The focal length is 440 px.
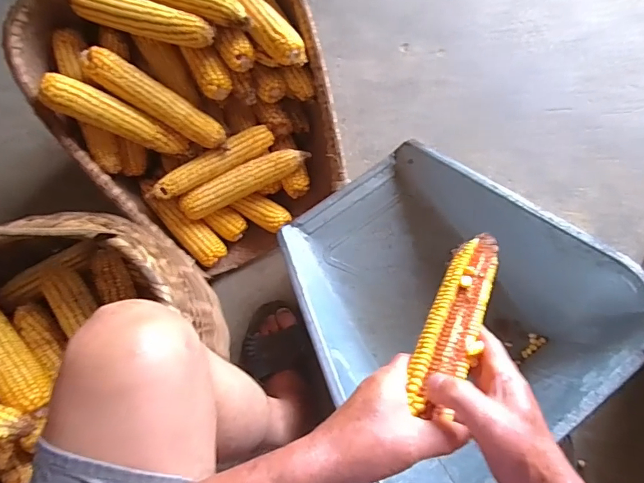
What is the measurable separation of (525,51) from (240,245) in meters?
0.709

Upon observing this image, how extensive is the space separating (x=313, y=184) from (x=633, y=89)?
0.693 m

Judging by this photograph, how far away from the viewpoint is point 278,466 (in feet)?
1.036

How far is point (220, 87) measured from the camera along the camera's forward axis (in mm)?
689

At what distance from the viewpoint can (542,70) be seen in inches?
34.53

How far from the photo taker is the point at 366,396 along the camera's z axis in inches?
13.93

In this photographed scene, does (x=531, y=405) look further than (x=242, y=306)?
No

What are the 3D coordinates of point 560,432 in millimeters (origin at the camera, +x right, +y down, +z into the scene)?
(274, 218, 494)

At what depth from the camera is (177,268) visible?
0.571m

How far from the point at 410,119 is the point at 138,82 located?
1.645 ft

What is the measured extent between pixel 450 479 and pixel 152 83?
2.292 ft

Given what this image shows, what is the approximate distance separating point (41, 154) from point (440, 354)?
90.7 cm

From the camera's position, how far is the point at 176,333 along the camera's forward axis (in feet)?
1.185

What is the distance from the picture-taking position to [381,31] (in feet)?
3.036

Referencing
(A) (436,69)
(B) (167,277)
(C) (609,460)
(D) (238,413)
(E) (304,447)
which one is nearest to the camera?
(E) (304,447)

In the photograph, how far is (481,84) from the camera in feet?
2.849

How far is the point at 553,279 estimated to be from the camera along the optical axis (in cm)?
66.4

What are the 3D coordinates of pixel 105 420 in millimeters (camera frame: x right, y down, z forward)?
(-152, 126, 323)

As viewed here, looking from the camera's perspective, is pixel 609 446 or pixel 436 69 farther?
pixel 436 69

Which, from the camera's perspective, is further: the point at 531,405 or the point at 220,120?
the point at 220,120

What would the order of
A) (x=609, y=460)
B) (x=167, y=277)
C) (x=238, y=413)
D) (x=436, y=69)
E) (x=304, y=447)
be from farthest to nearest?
(x=436, y=69) → (x=609, y=460) → (x=167, y=277) → (x=238, y=413) → (x=304, y=447)

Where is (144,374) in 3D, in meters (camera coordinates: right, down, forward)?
(-0.129, 0.096, 0.331)

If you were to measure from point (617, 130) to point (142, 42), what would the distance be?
35.31 inches
